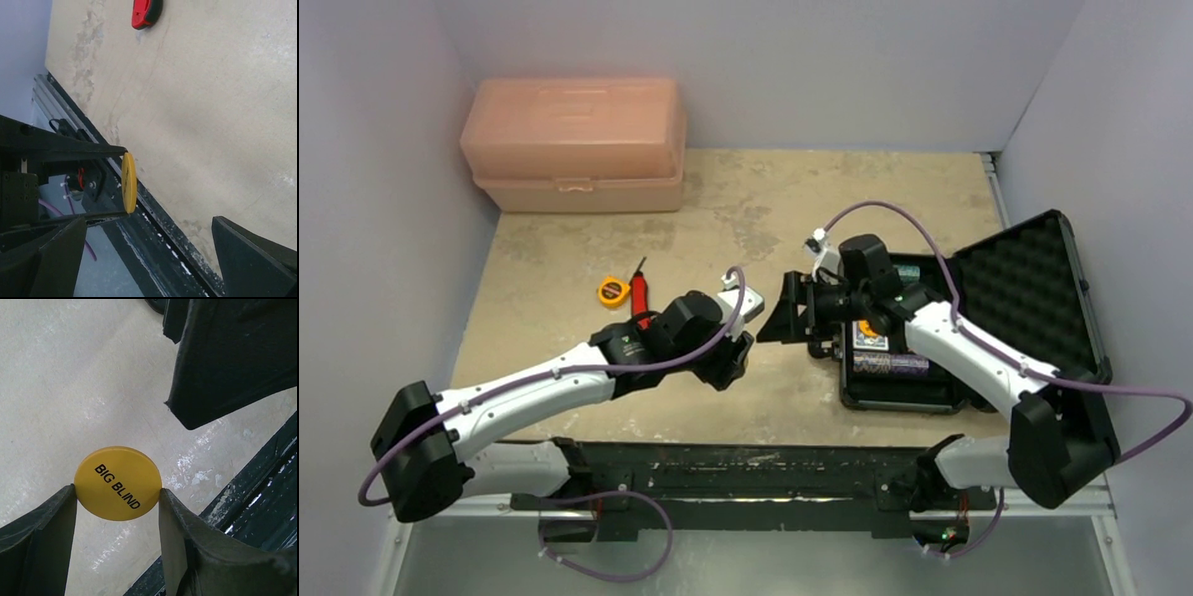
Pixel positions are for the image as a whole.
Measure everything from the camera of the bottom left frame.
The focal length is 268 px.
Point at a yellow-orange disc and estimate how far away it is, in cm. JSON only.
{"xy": [117, 482], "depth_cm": 14.4}
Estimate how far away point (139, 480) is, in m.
0.143
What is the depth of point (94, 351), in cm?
25.5
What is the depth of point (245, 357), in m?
0.072
